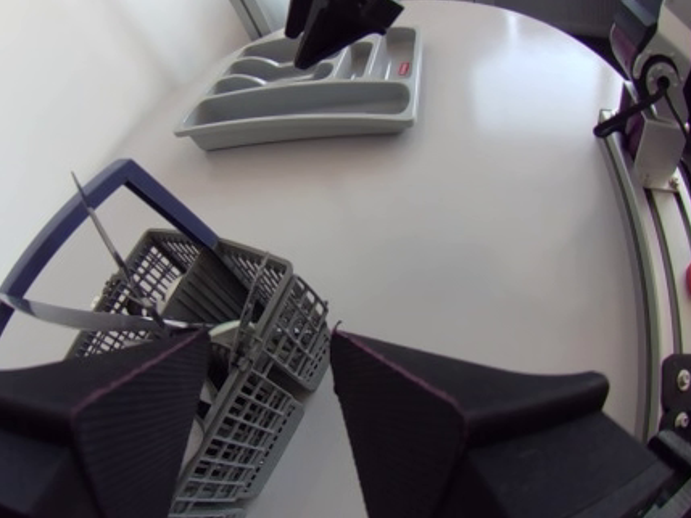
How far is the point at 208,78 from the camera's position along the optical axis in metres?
0.731

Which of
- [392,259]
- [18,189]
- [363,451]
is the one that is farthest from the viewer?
[18,189]

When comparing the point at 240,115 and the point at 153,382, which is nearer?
the point at 153,382

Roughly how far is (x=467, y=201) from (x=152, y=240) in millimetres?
295

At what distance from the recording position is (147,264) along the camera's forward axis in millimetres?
274

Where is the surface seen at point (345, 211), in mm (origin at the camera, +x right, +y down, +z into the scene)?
(1, -50, 383)

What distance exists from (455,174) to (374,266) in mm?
137

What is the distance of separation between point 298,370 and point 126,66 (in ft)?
2.747

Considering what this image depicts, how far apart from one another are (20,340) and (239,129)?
1.646 ft

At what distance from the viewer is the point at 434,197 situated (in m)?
0.364

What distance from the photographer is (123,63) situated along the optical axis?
2.169 ft

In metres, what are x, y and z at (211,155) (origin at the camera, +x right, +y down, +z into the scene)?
(-0.204, -0.163, 0.524)

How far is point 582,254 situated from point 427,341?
6.53 inches

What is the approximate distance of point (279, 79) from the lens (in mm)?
597

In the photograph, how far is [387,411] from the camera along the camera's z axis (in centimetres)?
7.2

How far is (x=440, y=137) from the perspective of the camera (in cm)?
40.9

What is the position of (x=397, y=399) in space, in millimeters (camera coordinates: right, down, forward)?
(11, 28, 68)

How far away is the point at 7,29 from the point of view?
0.363 meters

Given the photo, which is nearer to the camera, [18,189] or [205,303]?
[205,303]

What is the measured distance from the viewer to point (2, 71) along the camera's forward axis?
1.264 feet

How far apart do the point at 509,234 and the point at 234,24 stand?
117.7 cm

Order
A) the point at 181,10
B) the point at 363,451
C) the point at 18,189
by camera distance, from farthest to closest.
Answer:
the point at 181,10 > the point at 18,189 > the point at 363,451

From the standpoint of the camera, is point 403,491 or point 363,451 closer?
point 403,491
